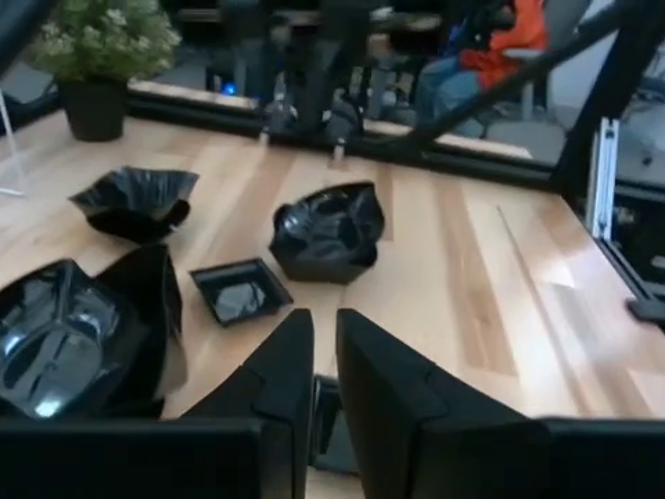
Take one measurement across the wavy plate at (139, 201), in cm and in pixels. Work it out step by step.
Physical span ≈ 9.9 cm
Opposite edges: (71, 200), (190, 209)
Span in pixels = √((190 − 71)² + (209 − 200)²) = 119 px
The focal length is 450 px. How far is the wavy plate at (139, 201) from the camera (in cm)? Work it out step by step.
Depth = focal length × physical span / span in pixels = 450 × 9.9 / 119 = 37.4 cm
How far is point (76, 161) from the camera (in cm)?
52.6
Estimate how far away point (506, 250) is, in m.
0.47
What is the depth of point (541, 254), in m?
0.47
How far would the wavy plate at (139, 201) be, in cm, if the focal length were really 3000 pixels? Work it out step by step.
Depth = focal length × physical span / span in pixels = 3000 × 9.9 / 119 = 249.6 cm
